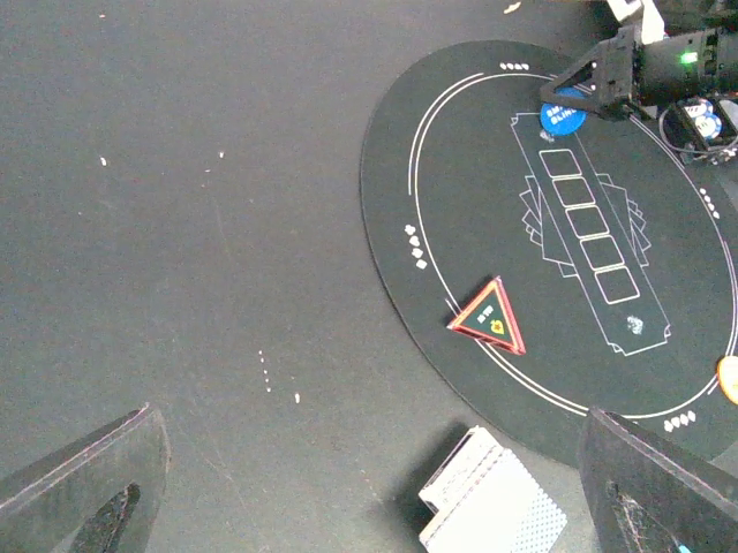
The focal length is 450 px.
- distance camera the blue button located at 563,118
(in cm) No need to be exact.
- about 48 centimetres
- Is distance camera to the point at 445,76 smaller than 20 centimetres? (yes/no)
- no
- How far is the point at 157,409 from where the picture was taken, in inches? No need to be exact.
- about 11 inches
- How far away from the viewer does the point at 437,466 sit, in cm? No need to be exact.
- about 33 centimetres
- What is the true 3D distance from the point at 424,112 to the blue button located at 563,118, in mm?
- about 158 millimetres
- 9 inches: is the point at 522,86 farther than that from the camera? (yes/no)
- yes
